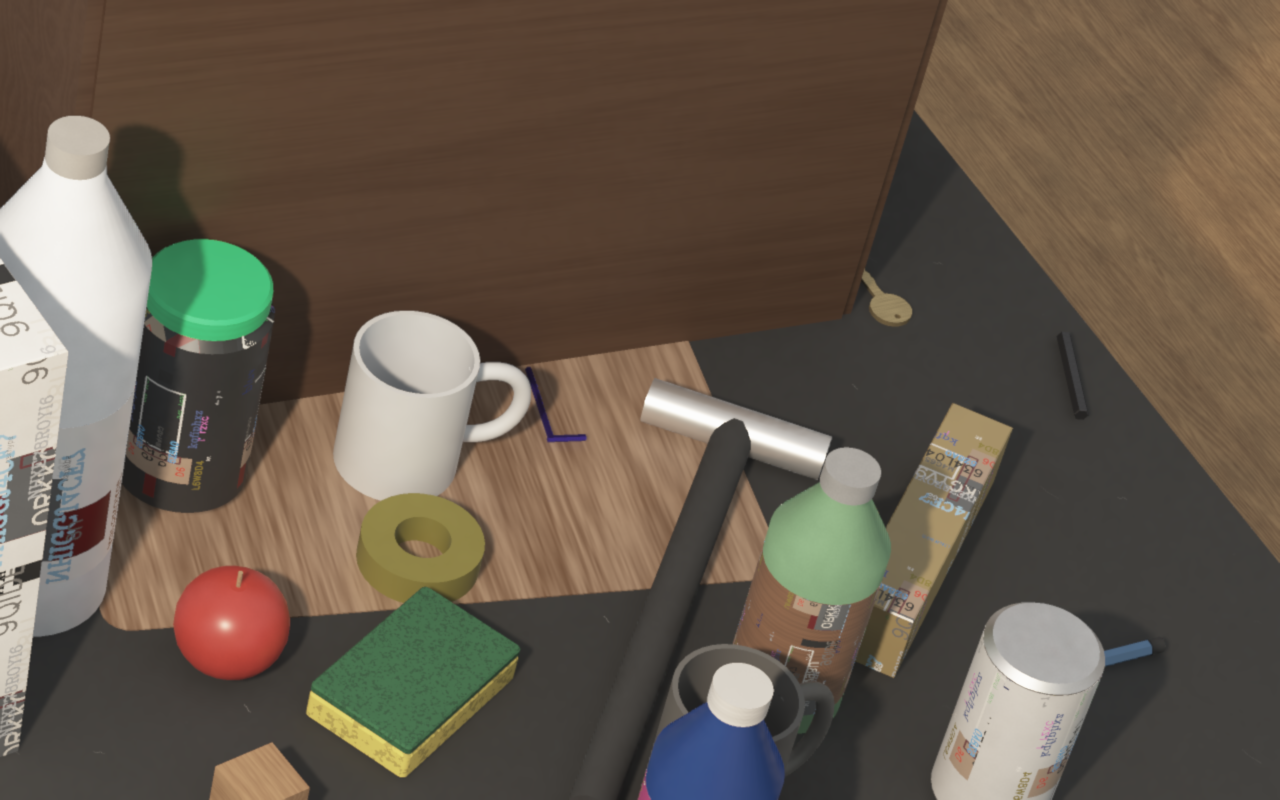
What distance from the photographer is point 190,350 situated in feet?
6.647

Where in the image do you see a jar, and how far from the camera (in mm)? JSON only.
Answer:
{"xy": [198, 376], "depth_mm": 2038}

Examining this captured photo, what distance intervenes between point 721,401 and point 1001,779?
1.066 feet

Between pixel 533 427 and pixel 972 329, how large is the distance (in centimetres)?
31.1

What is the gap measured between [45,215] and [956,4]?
80.09 inches

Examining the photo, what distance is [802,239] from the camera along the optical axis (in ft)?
7.488

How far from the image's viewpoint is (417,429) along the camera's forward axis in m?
2.116

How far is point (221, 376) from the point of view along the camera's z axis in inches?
80.35

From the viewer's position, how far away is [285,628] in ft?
6.609

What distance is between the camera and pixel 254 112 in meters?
2.030

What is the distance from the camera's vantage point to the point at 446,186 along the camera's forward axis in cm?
212.8

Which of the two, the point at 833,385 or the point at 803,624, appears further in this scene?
the point at 833,385

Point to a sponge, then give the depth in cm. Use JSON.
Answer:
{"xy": [413, 681], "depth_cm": 202.3}

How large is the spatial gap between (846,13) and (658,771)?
0.511 meters

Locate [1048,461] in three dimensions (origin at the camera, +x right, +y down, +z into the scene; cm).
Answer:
(24.6, 3.7, 229.0)

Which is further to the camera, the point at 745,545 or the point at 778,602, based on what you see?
the point at 745,545

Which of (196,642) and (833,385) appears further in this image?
(833,385)

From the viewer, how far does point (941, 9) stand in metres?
2.196

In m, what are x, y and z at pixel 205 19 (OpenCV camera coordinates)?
(-0.225, -0.197, 1.970)
